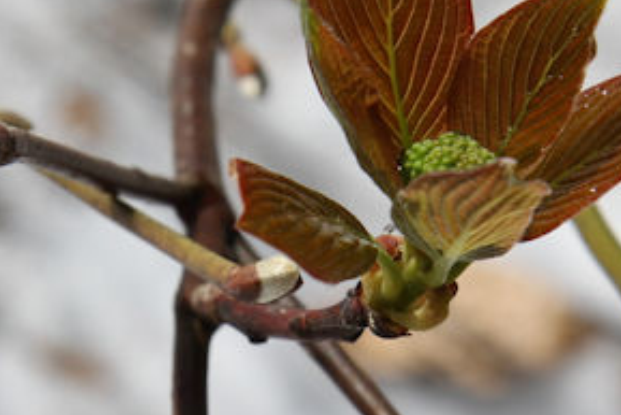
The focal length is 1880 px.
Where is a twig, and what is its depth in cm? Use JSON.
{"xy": [192, 252], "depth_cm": 27.5}
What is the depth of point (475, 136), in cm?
26.6
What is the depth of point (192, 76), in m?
0.360
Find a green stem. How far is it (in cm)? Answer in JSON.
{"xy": [151, 231], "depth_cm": 28.0}
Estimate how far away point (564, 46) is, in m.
0.259
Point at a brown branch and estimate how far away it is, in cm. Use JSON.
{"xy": [282, 317], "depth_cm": 26.5}
